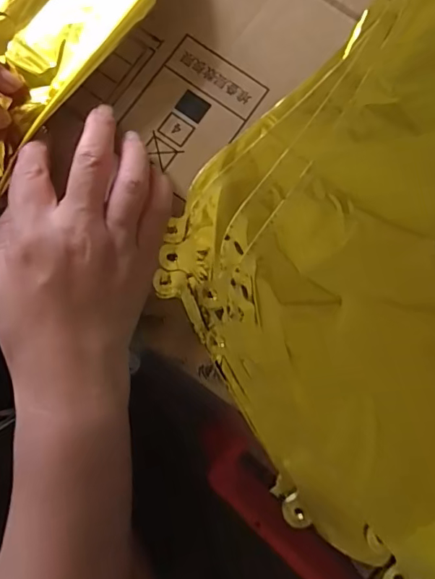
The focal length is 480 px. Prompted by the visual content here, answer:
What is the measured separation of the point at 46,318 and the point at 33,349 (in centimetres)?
1.7

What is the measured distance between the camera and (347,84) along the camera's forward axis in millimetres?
290

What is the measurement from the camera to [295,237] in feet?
0.956

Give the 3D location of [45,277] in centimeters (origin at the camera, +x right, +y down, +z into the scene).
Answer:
(-8.4, -0.8, 23.2)

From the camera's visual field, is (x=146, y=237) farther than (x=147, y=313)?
No

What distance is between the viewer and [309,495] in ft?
0.988

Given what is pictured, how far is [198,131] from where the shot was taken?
0.945ft

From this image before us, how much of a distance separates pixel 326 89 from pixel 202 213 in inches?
4.35

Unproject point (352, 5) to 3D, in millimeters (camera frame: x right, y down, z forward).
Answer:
(90, -188, 292)

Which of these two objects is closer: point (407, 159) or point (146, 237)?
point (146, 237)

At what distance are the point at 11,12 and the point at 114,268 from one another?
18.5cm

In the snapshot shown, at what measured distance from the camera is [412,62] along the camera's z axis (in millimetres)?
291

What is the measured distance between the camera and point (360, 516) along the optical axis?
0.982 feet

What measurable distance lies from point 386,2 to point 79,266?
257mm

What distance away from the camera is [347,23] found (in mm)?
292

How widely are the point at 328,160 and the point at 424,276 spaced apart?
3.46 inches

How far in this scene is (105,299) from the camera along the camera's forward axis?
245mm

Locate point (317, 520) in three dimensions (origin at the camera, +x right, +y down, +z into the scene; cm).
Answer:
(5.2, 11.8, 30.1)

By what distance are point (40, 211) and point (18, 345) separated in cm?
6.6

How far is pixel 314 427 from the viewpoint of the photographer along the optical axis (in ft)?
0.980
